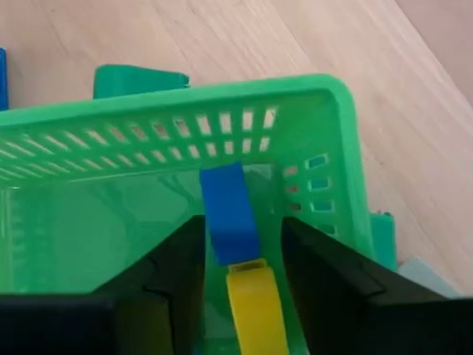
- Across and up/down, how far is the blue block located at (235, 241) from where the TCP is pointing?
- The offset is 5 mm left and 0 mm down.
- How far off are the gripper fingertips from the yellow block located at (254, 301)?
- 22 mm in a straight line.
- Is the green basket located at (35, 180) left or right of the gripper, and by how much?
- Approximately 90 mm left.
